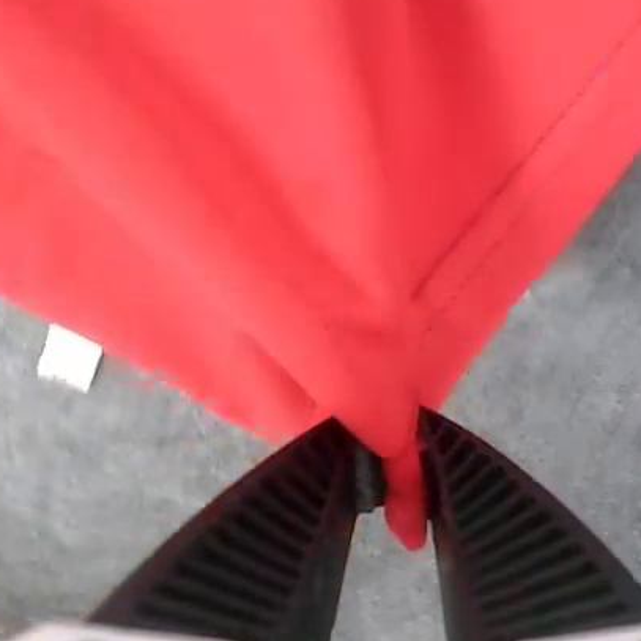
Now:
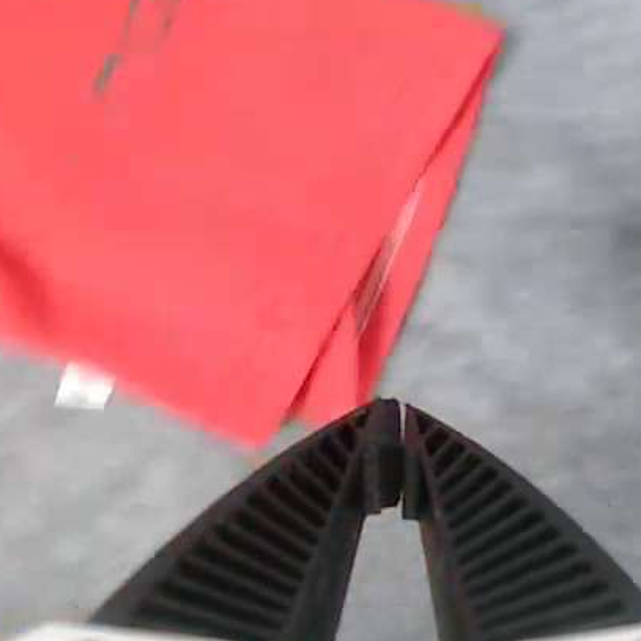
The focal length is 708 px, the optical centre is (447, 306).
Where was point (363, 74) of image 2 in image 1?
out of view
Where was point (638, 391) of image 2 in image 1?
[607, 310]
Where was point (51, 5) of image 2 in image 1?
out of view
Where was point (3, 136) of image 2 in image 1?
out of view
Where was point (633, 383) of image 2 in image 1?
[601, 300]
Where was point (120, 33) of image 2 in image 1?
out of view
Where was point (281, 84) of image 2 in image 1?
out of view
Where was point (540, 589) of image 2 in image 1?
on the gripper
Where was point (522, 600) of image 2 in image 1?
on the gripper
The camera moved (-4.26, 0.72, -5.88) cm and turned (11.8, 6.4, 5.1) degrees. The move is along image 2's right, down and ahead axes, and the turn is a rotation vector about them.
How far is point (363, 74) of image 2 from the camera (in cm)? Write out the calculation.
Same point in image 1: out of view, so can't triangulate
Depth by eye ≈ 21.0 cm
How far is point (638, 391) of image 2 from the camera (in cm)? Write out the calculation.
Same point in image 1: (607, 310)
Lens distortion: small
With the camera's turn undone = (607, 310) rotated by (-11.8, -6.4, -5.1) degrees = (534, 446)
Shift in x = 534 − 638 = -104 px
Pixels from centre = 534 − 447 = 87 px
Depth = (focal length × move right − pixels from centre × move ahead) / shift = (708 × (-4.26) − 87 × (-5.88)) / (-104) = (-3016.08 − (-511.56)) / (-104) = -2504.52 / (-104) = 24.1 cm
